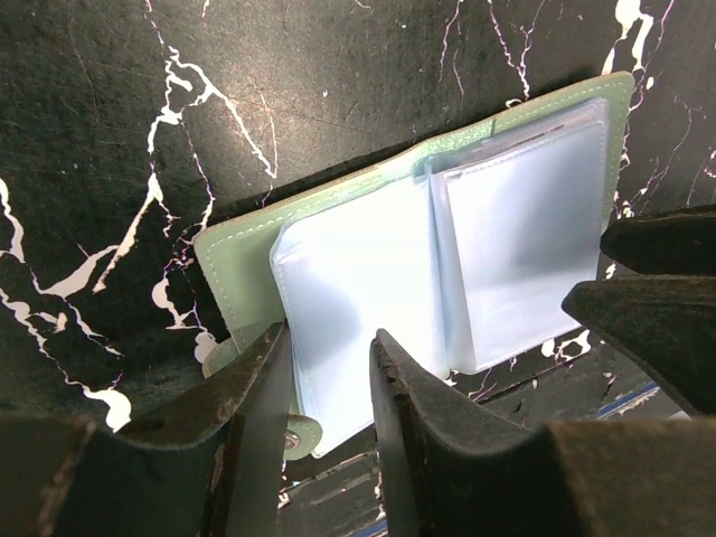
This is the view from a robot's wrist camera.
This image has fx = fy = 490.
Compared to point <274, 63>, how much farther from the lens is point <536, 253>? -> Approximately 62 millimetres
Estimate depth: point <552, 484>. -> Approximately 33 millimetres
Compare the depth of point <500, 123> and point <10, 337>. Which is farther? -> Point <500, 123>
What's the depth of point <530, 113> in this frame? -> Approximately 165 millimetres
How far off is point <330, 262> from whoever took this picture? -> Approximately 148 millimetres
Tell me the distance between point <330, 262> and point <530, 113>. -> Approximately 85 millimetres
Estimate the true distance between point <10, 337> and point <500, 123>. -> Approximately 158 millimetres
